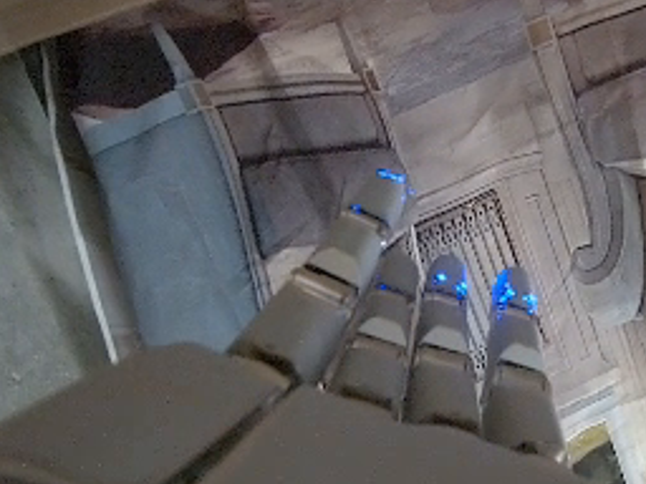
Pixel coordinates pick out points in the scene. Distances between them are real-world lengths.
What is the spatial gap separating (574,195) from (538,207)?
42 millimetres

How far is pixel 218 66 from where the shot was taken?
624 millimetres

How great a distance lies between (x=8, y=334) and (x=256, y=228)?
0.22m

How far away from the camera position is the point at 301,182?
0.62 meters

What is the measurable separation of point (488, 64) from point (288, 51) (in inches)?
7.73

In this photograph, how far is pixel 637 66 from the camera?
49.2 centimetres

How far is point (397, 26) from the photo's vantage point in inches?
23.02

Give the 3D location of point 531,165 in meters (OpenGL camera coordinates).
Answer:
(0.225, 0.081, -0.585)

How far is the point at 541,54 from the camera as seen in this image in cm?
52.7

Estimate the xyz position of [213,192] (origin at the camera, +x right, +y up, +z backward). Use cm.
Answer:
(-9.8, 4.3, -63.4)

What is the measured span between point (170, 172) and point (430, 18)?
28.8 centimetres

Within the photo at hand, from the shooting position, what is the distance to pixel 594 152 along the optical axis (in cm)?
53.4

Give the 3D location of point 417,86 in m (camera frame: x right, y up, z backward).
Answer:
(0.102, 0.149, -0.596)

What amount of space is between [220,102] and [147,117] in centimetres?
6.5

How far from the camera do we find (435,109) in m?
0.60

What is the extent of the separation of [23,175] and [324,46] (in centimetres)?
32.3

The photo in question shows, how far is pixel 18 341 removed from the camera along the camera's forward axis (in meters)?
0.59

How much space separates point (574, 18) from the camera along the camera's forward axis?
50.5 cm
